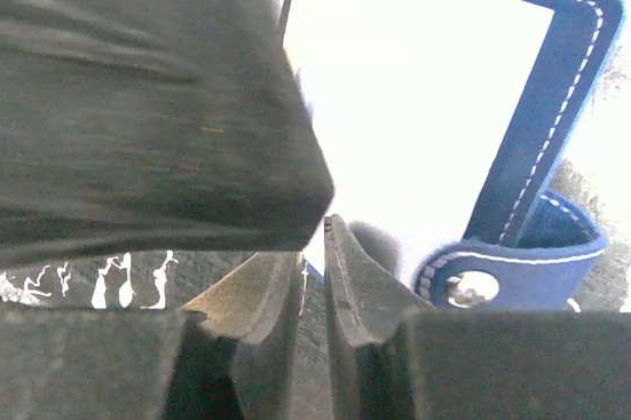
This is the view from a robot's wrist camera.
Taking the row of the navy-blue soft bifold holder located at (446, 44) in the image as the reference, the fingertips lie below it.
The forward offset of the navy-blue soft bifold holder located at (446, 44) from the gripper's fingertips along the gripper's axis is 1.5 centimetres.
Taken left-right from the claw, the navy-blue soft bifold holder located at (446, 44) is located 3.3 centimetres to the right.
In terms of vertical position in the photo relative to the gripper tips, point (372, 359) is further down.
